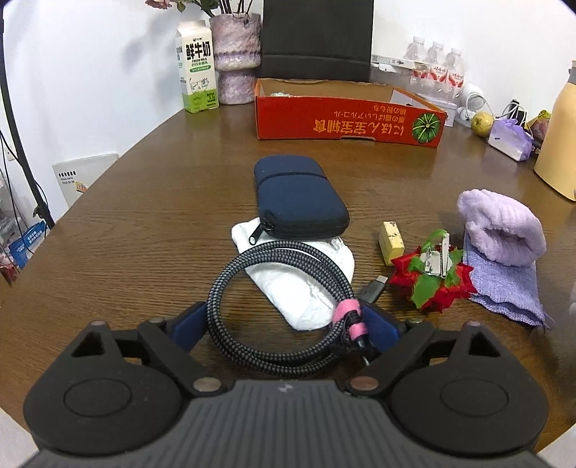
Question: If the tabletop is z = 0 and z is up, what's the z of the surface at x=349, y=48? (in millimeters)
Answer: 151 mm.

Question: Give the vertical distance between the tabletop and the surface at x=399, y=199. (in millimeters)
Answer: 0 mm.

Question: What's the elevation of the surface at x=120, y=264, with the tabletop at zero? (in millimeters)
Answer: 0 mm.

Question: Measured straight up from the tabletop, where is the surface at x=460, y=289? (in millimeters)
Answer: 33 mm.

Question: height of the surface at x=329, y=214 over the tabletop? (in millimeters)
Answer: 31 mm.

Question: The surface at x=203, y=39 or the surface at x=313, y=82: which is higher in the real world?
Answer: The surface at x=203, y=39.

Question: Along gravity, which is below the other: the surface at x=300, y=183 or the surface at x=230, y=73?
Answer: The surface at x=300, y=183.

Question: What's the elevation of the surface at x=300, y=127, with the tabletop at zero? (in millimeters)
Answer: 23 mm.

